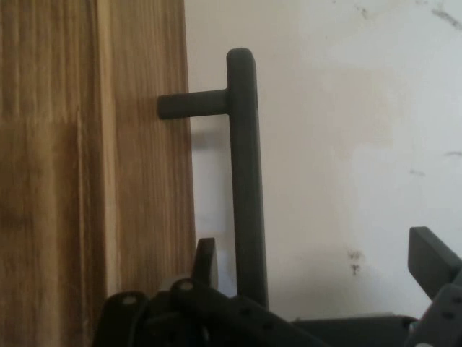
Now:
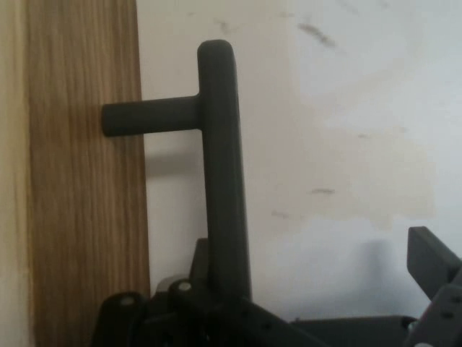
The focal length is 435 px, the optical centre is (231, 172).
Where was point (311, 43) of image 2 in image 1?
[444, 23]
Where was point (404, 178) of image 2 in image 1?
out of view
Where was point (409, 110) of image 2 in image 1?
out of view
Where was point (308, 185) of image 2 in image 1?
[439, 147]
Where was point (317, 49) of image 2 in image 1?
[450, 29]
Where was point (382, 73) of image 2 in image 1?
out of view
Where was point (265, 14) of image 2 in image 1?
out of view
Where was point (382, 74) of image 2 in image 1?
out of view
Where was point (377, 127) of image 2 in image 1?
out of view
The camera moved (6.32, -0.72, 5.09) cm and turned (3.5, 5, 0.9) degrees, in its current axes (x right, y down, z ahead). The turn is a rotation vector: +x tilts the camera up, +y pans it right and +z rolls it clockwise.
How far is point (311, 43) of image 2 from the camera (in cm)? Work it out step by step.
Match in image 1: (444, 23)
Lens distortion: small
Corrected for the turn = (444, 23) rotated by (-3.5, -5, -0.9) degrees = (393, 54)
Shift in x = 393 - 311 = 82 px
Pixels from centre = 393 - 231 = 162 px
Depth = (focal length * move right - pixels from centre * move ahead) / shift = (435 * 6.32 - 162 * 5.09) / 82 = (2749.2 - 824.58) / 82 = 1924.62 / 82 = 23.5 cm
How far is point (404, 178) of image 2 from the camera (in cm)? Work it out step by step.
Match in image 1: out of view, so can't triangulate
Estimated depth: about 22.5 cm
